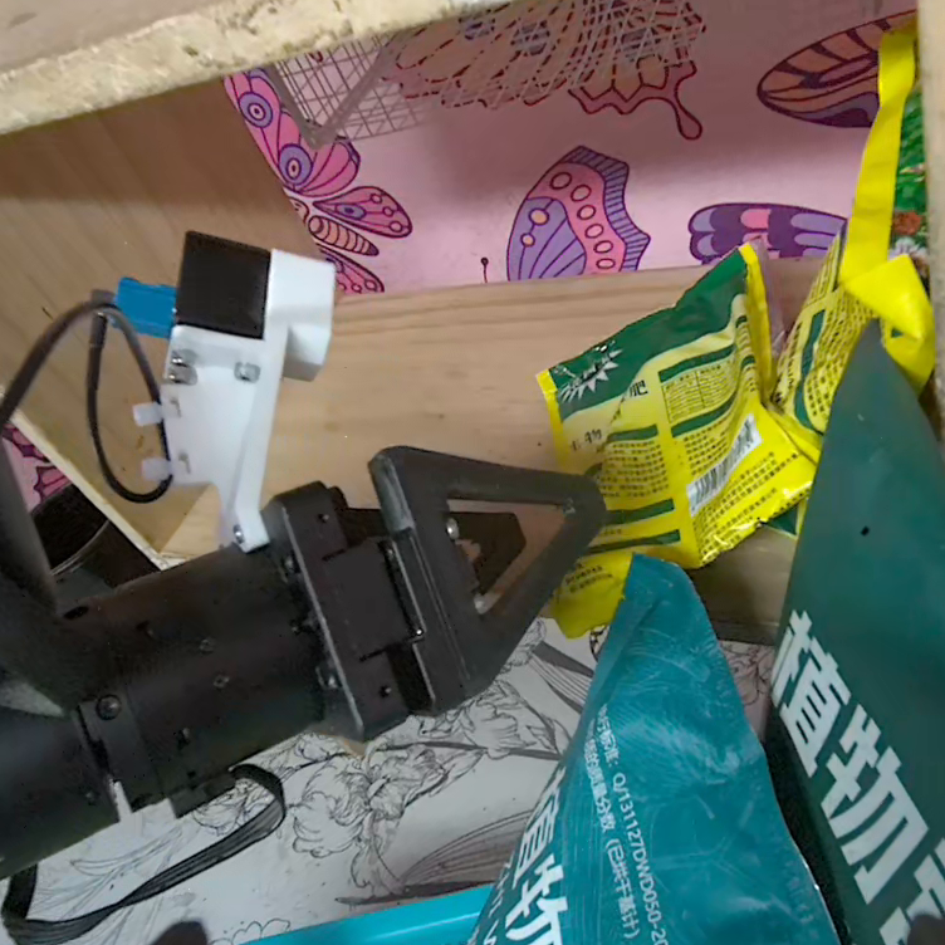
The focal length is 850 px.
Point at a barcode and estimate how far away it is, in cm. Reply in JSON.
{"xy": [706, 485], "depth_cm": 30.0}
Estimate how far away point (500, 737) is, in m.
0.553
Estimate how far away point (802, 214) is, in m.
0.576
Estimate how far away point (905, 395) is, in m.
0.202
